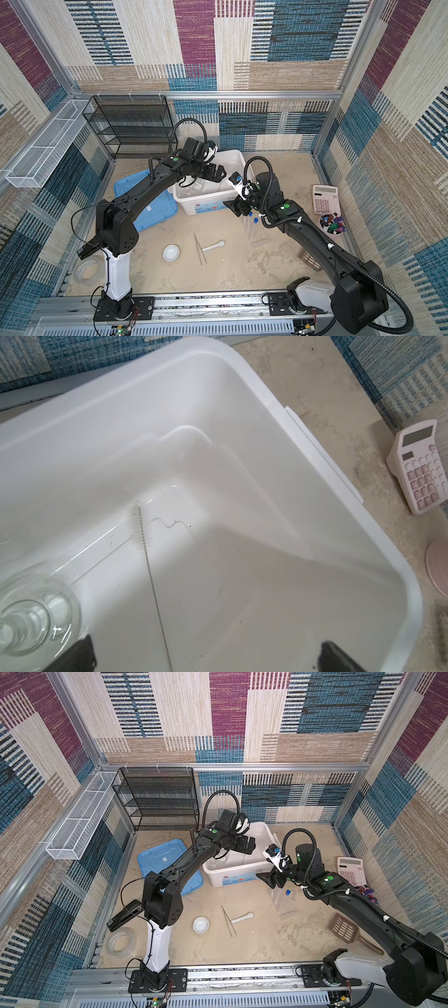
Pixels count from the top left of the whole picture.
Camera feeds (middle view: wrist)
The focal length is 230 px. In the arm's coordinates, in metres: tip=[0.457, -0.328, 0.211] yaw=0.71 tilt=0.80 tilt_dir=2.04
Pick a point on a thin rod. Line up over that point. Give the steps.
Thin rod: pixel (154, 587)
Where the gripper would land: (165, 621)
Error right in the picture ≈ -0.015 m
Error up in the picture ≈ 0.035 m
Picture right, in the arm's axes = (cos(yaw), sin(yaw)) = (cos(0.71), sin(0.71)) = (0.758, 0.652)
Picture up, in the arm's axes = (-sin(yaw), cos(yaw)) = (-0.652, 0.758)
Move = error right × picture right + error up × picture up = -0.015 × (0.758, 0.652) + 0.035 × (-0.652, 0.758) = (-0.034, 0.017) m
Target = tip + move = (0.457, -0.328) + (-0.034, 0.017) = (0.423, -0.311) m
Distance to move = √((-0.034)² + 0.017²) = 0.038 m
Lined up before the move (within 0.02 m)? 0.038 ≥ 0.02, so no
